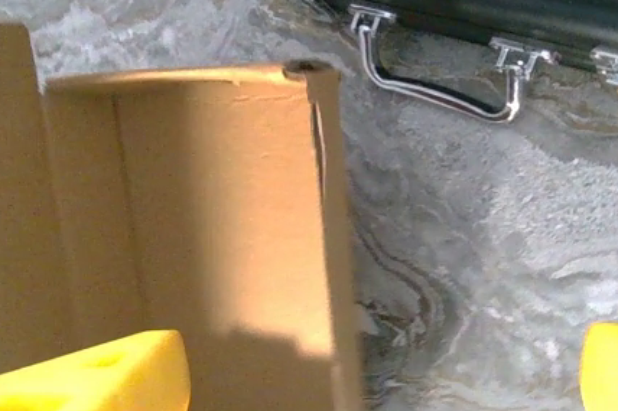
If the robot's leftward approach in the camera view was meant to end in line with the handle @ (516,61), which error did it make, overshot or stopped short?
overshot
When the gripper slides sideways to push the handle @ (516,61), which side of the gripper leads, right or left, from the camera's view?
right
